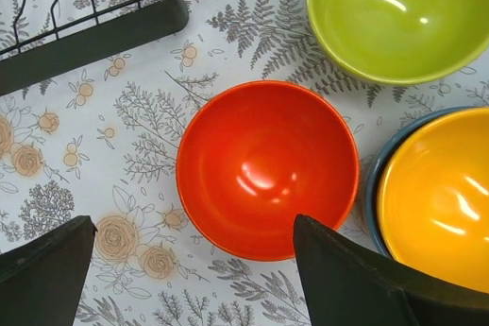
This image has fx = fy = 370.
- What's the distance from my viewpoint to the yellow-orange bowl at 437,190?
- ~0.233 meters
- What's the distance from my viewpoint to the red-orange bowl at 267,157?
- ~0.261 meters
- What's the distance from my viewpoint to the blue bowl at 375,174?
- ~0.229 meters
